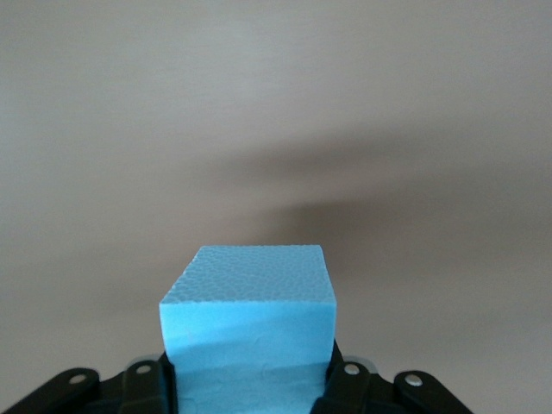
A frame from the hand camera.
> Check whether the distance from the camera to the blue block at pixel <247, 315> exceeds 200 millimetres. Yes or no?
No
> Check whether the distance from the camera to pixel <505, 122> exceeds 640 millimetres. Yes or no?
No
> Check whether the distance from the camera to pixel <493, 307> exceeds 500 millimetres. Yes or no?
No
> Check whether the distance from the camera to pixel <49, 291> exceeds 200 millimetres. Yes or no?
Yes
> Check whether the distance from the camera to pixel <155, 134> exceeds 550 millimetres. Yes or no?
No
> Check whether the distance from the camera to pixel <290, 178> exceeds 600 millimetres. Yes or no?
No
